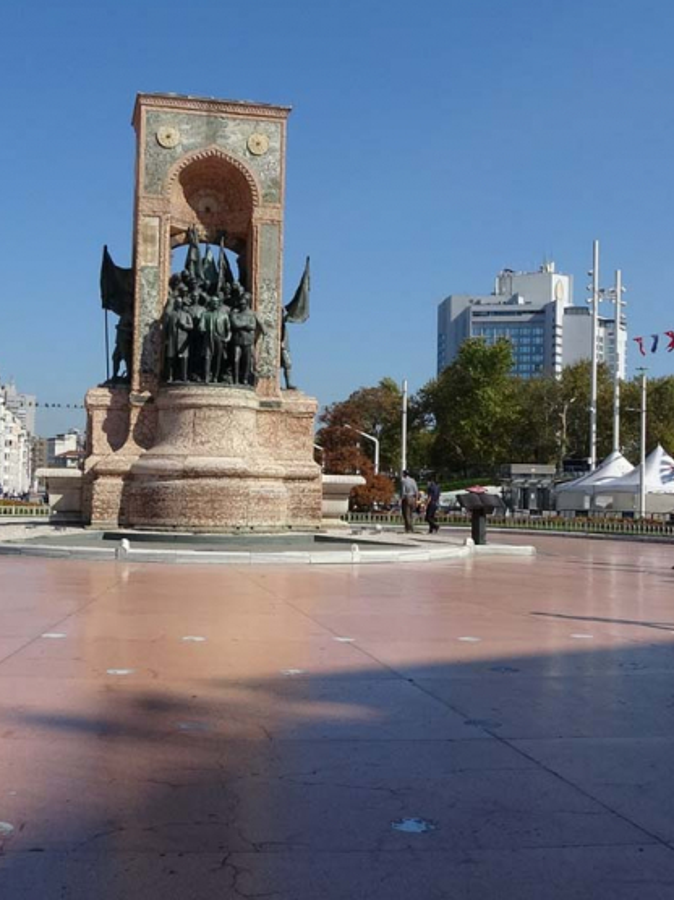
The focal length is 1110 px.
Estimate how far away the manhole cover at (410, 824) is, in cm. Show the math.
Edges: (390, 826), (436, 826)
Actual span ≈ 18.6 cm
Span in pixels = 436 - 390 = 46 px
Depth = focal length × actual span / span in pixels = 1110 × 18.6 / 46 = 448.8 cm
